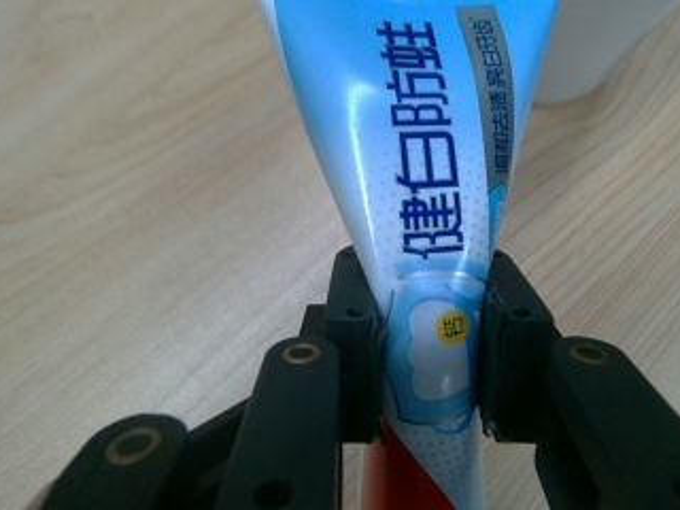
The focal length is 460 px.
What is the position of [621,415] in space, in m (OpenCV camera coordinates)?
(0.036, 0.021, 0.057)

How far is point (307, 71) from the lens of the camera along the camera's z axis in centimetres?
8.1

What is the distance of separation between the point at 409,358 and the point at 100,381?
15.0 cm

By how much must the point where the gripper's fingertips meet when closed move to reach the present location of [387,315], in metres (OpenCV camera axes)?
(-0.009, 0.004, -0.029)

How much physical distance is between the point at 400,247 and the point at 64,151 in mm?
180

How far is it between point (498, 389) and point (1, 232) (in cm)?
20.8

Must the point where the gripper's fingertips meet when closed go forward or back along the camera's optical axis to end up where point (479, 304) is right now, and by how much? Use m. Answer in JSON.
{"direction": "back", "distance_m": 0.029}

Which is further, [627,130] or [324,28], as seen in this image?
[627,130]

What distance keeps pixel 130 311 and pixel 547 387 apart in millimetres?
164

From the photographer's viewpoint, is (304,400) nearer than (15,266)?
Yes

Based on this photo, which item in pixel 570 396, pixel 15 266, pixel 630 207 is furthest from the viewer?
pixel 15 266

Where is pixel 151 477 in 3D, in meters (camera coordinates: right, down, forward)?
(-0.021, 0.025, 0.054)

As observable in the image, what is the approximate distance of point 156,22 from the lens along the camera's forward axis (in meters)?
0.207

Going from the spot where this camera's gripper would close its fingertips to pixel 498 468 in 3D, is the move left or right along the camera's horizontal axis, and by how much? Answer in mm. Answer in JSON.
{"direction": "right", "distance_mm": 41}

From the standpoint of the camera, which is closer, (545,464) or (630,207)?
(545,464)

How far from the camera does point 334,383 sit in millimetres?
66

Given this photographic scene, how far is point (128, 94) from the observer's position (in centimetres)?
20.3

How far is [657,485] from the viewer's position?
46 millimetres

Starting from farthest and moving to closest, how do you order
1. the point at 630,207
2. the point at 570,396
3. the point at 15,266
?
the point at 15,266, the point at 630,207, the point at 570,396

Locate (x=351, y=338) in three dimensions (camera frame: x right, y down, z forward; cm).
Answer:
(0.2, 1.4, 7.8)

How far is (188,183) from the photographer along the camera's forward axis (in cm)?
19.4

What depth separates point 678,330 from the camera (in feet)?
0.545

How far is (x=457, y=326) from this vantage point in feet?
0.267

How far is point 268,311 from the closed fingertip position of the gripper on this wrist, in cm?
8.6

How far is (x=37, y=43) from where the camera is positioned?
21.1 centimetres

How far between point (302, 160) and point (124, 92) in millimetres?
84

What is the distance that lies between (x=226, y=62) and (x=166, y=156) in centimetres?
4.8
